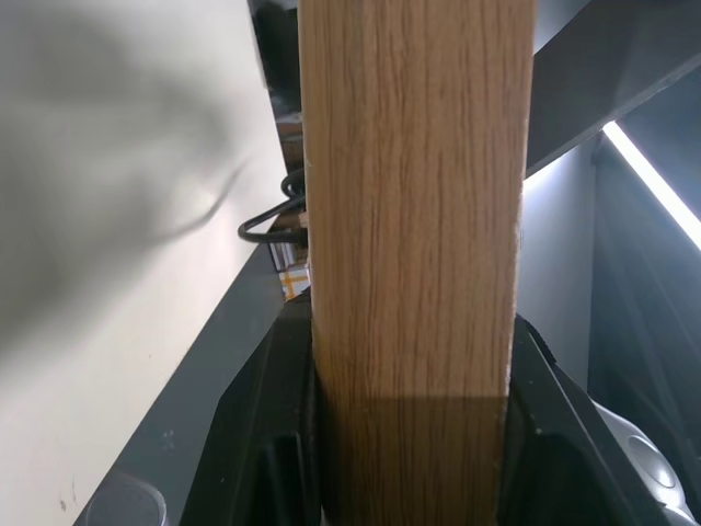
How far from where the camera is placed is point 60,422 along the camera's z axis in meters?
0.169

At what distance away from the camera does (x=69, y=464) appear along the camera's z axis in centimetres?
17.0

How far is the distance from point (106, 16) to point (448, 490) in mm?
287

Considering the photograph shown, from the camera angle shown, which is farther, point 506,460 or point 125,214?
point 125,214

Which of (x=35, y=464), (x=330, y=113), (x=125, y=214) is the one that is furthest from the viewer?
(x=125, y=214)

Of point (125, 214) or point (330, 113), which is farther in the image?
point (125, 214)

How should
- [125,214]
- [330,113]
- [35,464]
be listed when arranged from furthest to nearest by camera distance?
[125,214], [35,464], [330,113]

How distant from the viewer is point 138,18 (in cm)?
27.2

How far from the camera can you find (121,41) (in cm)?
24.8

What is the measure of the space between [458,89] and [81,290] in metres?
0.193

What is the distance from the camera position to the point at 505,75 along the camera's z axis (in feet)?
0.181

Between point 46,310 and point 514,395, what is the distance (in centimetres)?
18.1

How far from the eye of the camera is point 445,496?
0.209 feet

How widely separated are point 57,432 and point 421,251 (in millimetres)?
178

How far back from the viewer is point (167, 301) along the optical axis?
25.7 cm

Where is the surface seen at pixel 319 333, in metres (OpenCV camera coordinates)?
(-0.005, 0.010, 0.063)

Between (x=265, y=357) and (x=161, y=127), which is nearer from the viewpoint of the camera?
(x=265, y=357)

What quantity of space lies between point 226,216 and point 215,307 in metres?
0.086

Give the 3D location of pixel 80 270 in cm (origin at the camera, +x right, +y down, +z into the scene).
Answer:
(-12.1, 0.2, 19.2)

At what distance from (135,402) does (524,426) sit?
0.209 metres

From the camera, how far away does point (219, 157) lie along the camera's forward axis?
370mm

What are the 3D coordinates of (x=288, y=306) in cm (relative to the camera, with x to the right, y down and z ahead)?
(-1.2, 0.8, 8.2)

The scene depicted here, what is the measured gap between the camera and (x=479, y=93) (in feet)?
0.181
